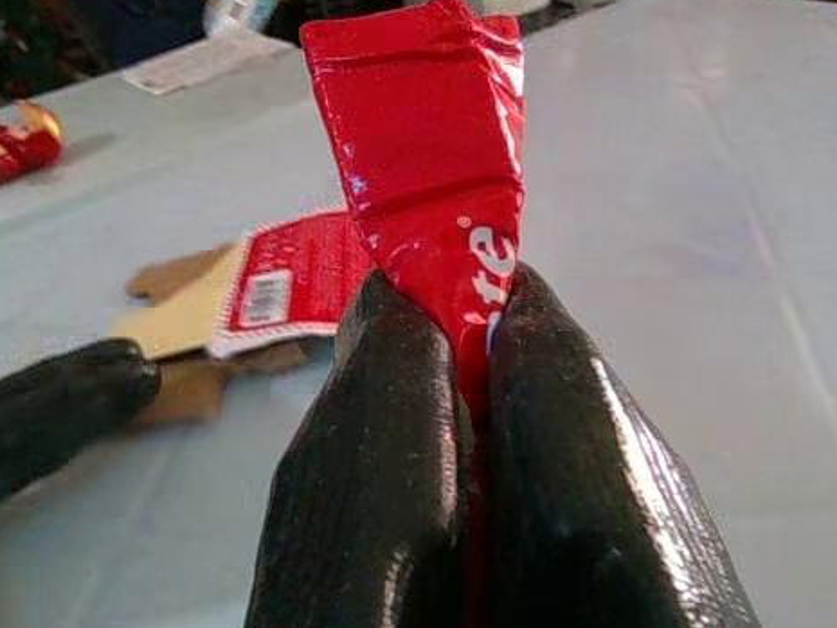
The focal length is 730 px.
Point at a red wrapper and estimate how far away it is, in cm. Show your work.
Position in the image: (431, 162)
Opposite edges: (357, 226), (524, 191)
Apparent span = sqrt((524 - 357)**2 + (226 - 191)**2) = 171 px
Physical span ~ 2.2 cm
Depth = focal length * physical span / apparent span = 730 * 2.2 / 171 = 9.4 cm
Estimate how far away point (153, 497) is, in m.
0.233
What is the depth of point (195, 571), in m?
0.210
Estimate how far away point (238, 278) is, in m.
0.317
